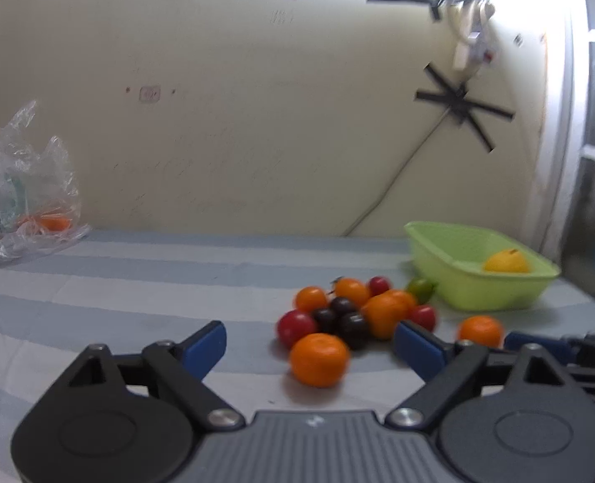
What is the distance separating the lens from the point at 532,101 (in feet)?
1.554

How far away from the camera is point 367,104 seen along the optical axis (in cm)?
45.2

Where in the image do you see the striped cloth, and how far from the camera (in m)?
(140, 292), 0.287 m

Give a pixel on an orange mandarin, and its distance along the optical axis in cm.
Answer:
(318, 359), 18.7 cm

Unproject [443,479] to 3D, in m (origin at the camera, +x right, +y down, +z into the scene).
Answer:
(0.023, 0.038, 0.035)

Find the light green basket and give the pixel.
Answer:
(444, 254)

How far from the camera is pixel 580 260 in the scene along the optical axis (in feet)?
1.491

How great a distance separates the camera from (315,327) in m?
0.232

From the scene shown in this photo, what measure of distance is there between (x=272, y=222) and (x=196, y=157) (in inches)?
6.39

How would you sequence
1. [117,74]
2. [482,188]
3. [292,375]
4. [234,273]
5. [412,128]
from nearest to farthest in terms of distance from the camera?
[292,375] < [234,273] < [117,74] < [412,128] < [482,188]

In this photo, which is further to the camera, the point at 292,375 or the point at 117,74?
the point at 117,74

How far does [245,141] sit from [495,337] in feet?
1.358

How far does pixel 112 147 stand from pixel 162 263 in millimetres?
232

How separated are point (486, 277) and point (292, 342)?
19.5 centimetres

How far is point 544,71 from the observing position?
44.7cm

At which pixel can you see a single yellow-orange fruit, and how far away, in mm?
(505,261), 299 mm

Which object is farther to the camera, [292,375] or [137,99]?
[137,99]

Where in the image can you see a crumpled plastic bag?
(24,200)

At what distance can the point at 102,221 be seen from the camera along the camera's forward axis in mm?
458

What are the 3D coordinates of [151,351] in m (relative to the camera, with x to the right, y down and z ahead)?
(-0.049, 0.036, 0.091)

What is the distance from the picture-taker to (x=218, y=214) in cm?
48.8

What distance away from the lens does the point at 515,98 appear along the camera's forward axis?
0.468 meters
